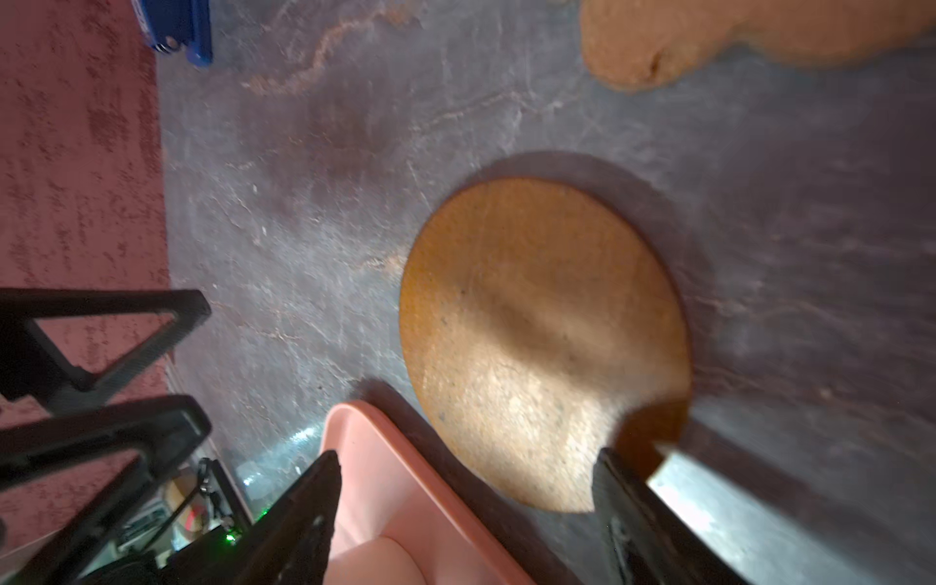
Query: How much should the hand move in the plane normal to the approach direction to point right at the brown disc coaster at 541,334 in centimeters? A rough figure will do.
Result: 3 cm to the right, then 2 cm up
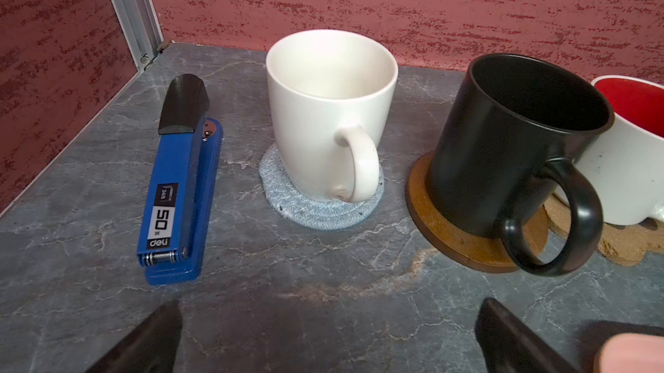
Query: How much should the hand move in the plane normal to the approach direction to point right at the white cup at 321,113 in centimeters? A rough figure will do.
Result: 0 cm to the left, then 3 cm up
